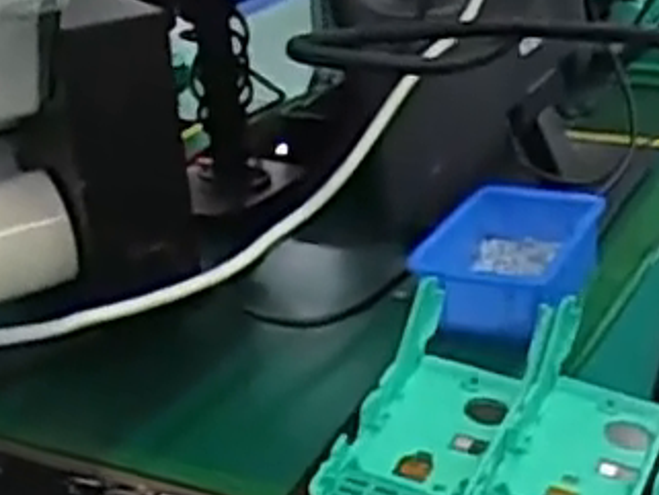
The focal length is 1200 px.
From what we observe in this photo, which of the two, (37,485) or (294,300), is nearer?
(37,485)

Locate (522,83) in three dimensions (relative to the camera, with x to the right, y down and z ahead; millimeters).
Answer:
(156, -132, 958)

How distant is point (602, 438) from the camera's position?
65.4 cm

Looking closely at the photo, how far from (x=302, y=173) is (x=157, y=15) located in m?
0.291

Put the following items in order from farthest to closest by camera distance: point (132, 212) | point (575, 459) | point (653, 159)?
point (653, 159) > point (132, 212) > point (575, 459)

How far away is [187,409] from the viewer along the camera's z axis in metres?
0.805

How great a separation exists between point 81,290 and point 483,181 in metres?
0.292

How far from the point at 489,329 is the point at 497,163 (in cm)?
14.3

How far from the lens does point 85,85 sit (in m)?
0.755

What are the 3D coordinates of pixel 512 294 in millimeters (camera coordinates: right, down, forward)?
(114, 29, 745)

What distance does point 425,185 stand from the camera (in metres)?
0.865

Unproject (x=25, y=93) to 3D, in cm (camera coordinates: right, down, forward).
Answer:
(-19.7, -10.0, 78.9)

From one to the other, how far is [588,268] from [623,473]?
0.743 feet

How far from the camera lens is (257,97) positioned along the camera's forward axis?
0.987 m

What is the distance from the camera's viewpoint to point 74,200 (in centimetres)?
78.8

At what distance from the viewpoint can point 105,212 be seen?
792 millimetres

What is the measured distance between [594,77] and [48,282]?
0.685 meters

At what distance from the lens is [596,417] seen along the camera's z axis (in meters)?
0.668

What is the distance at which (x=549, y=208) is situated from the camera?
2.771ft

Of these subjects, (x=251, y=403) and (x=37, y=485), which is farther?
(x=251, y=403)

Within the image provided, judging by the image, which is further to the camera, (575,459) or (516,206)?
(516,206)

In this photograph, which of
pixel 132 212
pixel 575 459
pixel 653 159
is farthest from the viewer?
pixel 653 159

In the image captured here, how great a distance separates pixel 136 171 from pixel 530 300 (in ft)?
0.880
